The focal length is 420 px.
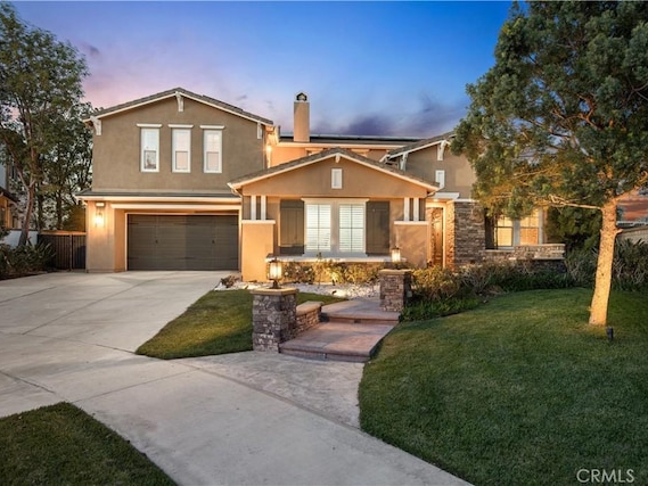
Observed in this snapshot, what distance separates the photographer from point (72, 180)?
25167 mm

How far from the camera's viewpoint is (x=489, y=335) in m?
6.08

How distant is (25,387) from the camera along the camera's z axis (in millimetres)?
5129

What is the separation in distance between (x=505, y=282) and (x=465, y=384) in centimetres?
674

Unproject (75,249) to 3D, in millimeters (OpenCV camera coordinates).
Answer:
(-10683, 296, 18366)

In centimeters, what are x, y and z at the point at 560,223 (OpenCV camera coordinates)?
(906, -74, 1560)

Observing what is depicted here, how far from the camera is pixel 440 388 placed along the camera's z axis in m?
4.72

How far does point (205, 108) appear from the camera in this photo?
16.5 m

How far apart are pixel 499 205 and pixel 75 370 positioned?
670 centimetres

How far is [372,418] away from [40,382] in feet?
13.6

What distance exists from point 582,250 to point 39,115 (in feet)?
72.0

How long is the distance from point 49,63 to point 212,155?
871 centimetres

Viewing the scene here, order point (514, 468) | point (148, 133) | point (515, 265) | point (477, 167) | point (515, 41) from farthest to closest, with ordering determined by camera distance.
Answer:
point (148, 133), point (515, 265), point (477, 167), point (515, 41), point (514, 468)

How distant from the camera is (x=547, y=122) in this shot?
5.60 meters

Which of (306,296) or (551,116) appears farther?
(306,296)

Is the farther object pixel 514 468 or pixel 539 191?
pixel 539 191

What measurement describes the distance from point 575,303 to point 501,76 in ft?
14.3

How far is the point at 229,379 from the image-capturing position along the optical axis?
5330mm

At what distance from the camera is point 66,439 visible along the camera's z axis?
369cm

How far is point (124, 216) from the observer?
17141mm

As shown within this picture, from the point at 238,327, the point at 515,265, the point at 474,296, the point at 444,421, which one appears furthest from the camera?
the point at 515,265

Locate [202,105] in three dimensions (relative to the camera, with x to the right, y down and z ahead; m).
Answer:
(-4.76, -5.40, 16.50)

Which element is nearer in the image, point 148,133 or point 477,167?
point 477,167
